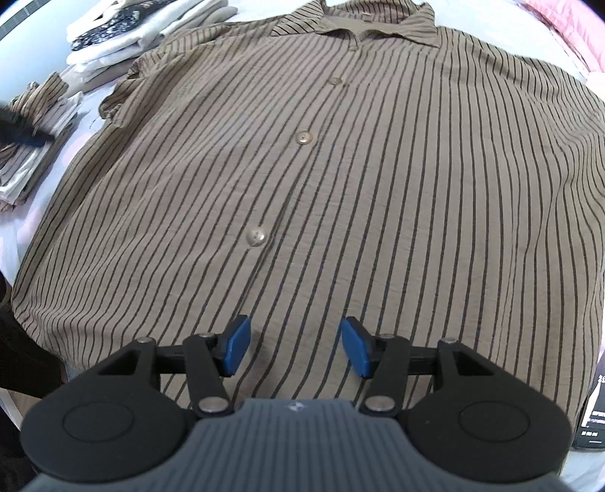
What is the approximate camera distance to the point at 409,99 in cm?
24.3

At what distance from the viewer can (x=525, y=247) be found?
0.16 metres

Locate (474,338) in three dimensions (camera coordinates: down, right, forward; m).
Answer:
(0.053, 0.112, 0.149)

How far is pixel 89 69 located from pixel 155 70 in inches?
12.67

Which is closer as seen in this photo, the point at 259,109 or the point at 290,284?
the point at 290,284

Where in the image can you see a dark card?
[594,412]

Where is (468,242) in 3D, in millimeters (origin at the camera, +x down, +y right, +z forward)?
(-9, 120, 174)

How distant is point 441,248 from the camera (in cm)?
17.7

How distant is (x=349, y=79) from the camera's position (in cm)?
27.1

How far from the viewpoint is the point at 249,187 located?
223mm

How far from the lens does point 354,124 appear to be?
23.5 centimetres

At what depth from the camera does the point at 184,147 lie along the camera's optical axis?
259mm

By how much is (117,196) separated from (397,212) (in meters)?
0.27

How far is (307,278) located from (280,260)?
2.3 cm

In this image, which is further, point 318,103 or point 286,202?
point 318,103

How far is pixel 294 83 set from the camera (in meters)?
0.28

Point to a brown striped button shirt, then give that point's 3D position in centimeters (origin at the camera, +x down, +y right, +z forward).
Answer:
(340,170), at (-6.7, 3.4, 21.6)

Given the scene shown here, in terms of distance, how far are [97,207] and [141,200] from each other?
0.211ft
